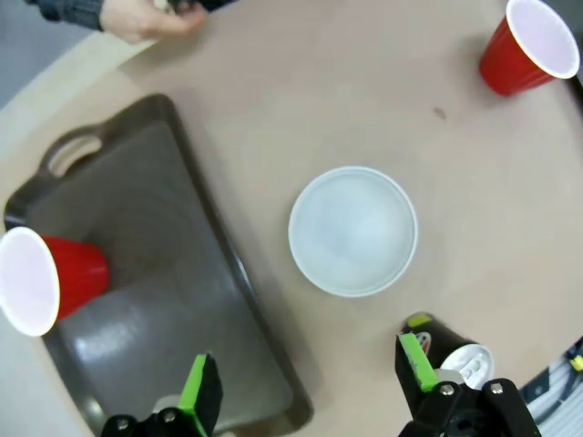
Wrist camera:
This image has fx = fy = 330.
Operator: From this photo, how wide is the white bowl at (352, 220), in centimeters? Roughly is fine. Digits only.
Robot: 11
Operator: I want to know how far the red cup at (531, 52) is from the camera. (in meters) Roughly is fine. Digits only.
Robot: 0.22
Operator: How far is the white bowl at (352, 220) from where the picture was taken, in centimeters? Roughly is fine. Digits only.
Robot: 32
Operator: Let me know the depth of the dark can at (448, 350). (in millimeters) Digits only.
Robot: 217
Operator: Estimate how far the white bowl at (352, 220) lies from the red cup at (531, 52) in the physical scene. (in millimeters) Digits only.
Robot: 248
